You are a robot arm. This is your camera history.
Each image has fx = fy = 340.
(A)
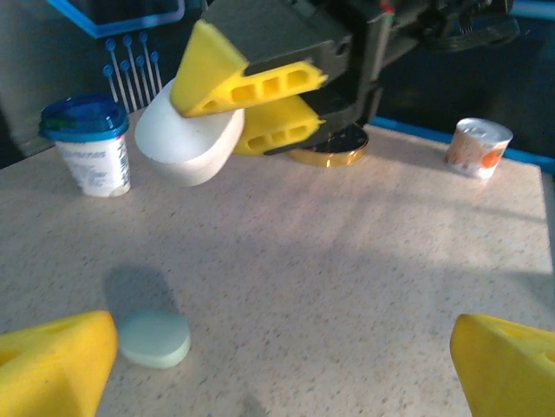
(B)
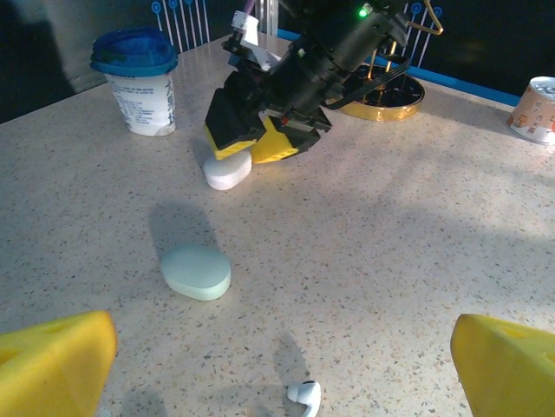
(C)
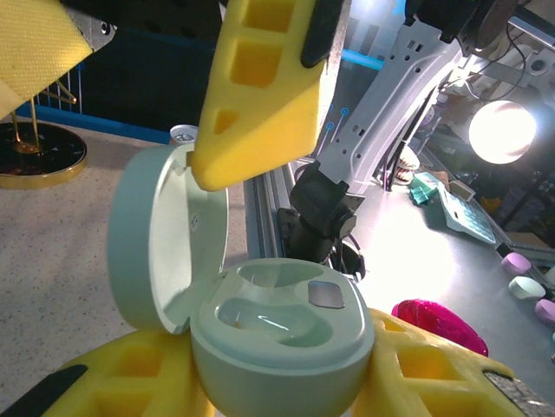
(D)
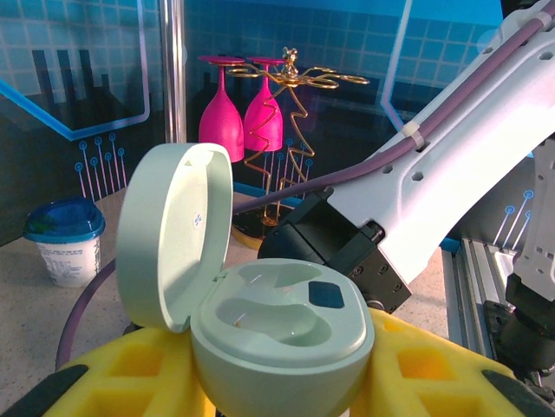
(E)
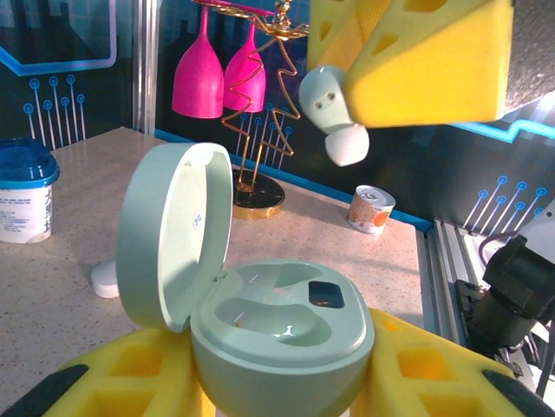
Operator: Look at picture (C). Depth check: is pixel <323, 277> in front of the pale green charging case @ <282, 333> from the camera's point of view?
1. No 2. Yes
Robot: 1
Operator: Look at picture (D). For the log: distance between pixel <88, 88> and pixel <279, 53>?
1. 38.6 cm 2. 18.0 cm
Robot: 1
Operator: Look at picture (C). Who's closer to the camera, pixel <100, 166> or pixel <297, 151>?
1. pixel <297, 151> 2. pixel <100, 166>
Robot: 1
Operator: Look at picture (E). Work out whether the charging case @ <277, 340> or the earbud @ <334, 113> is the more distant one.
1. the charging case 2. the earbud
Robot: 2
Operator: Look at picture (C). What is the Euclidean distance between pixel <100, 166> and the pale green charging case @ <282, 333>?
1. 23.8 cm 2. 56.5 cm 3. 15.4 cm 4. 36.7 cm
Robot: 2
